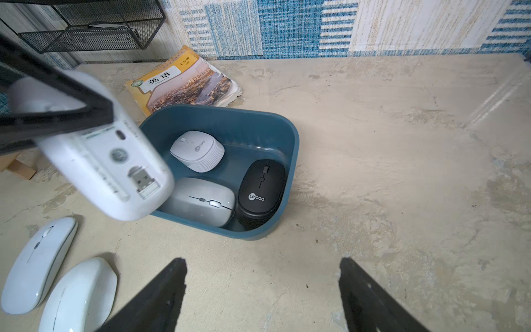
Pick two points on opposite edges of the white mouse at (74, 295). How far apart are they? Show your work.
Physical size ≈ 6.7 cm
Endpoints: (53, 289), (111, 308)
Apparent size = √((111 − 53)² + (308 − 289)²) = 61 px
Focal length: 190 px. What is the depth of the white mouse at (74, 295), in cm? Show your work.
Distance from the camera = focal length × physical size / apparent size = 190 × 6.7 / 61 = 20.9 cm
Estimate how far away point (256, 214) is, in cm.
22.8
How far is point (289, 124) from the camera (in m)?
0.251
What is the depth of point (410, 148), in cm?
28.2
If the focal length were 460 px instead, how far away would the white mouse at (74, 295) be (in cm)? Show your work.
Distance from the camera = focal length × physical size / apparent size = 460 × 6.7 / 61 = 50.5 cm
